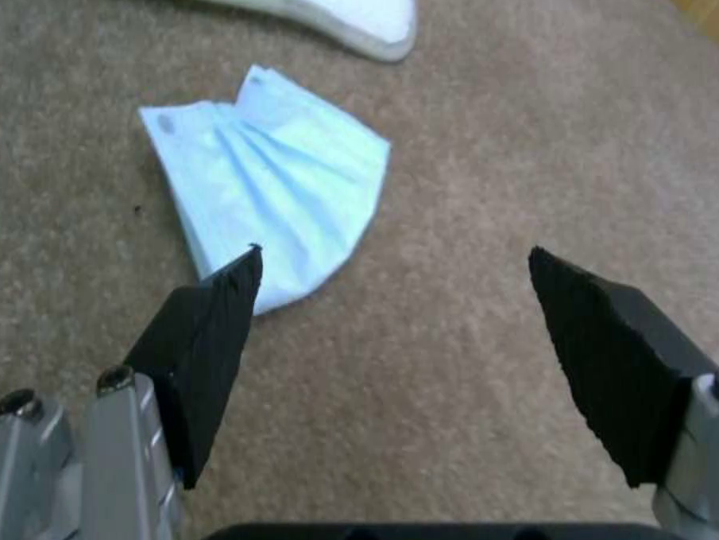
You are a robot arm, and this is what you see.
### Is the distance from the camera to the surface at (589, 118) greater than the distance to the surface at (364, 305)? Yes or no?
Yes

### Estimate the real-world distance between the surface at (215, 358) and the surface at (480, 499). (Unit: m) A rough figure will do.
0.13 metres

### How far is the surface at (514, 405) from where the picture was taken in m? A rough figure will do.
0.20 metres

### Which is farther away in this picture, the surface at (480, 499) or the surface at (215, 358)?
The surface at (480, 499)

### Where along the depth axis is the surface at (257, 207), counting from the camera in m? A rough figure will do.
0.18 metres

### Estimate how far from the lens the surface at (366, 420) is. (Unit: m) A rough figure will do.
0.17 metres

